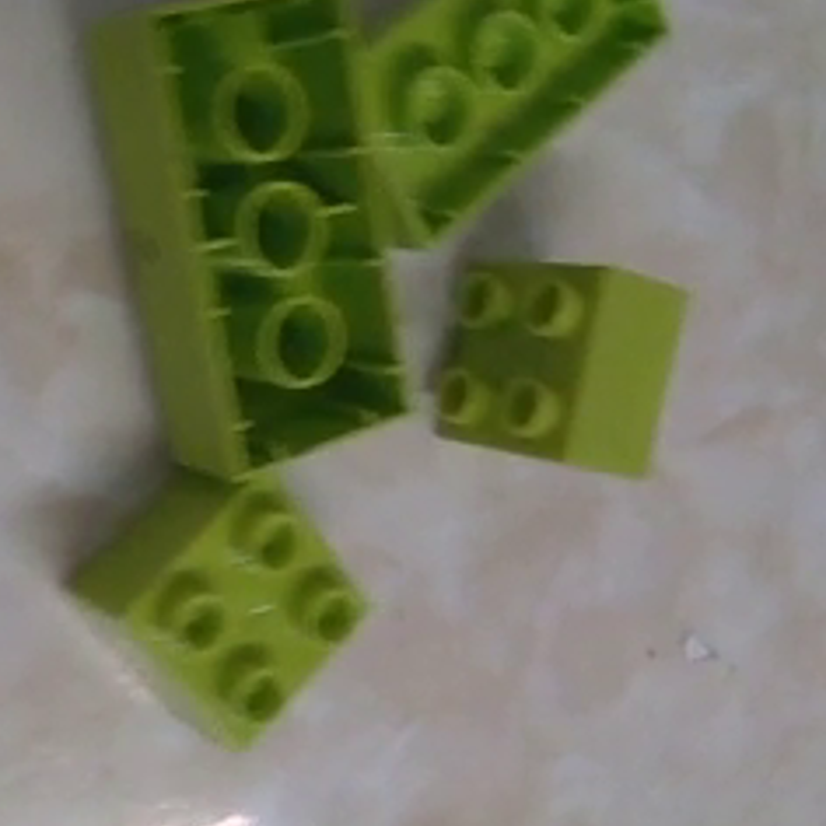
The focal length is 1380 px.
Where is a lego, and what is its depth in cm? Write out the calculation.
Location: (225, 96)
Opposite edges: (215, 2), (293, 457)
Span in the image = √((293 - 215)² + (457 - 2)²) = 462 px
Physical span ≈ 6.3 cm
Depth = focal length · physical span / span in the image = 1380 · 6.3 / 462 = 18.8 cm
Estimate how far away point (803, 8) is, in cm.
26.9
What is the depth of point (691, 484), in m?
0.276
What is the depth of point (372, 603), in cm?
23.8
